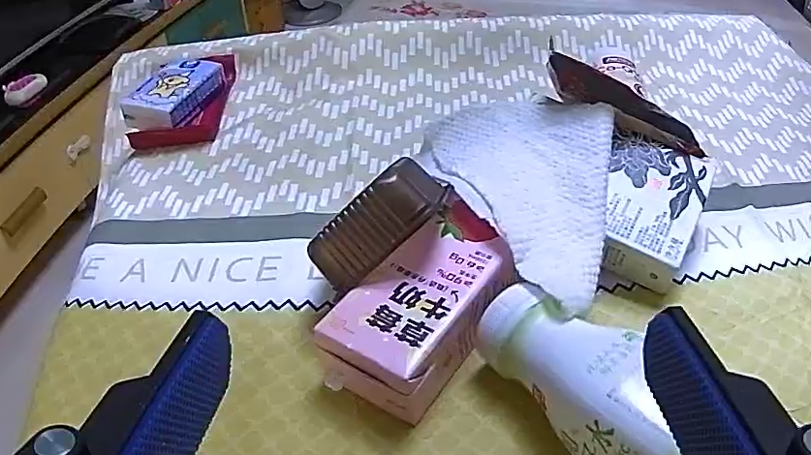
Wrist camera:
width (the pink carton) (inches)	2.2
